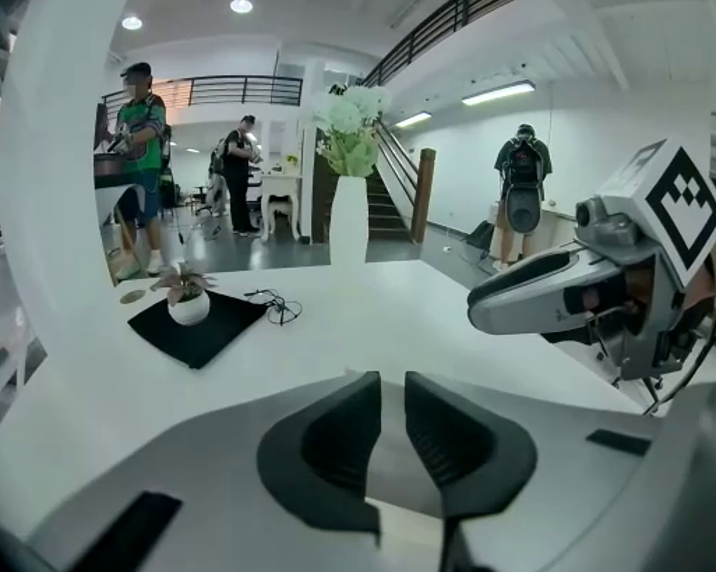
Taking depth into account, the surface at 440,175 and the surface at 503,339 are 164.2 in apart.
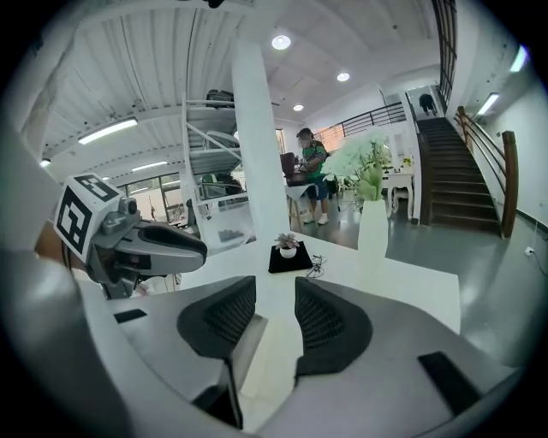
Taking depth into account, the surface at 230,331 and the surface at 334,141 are 265.8 in apart.
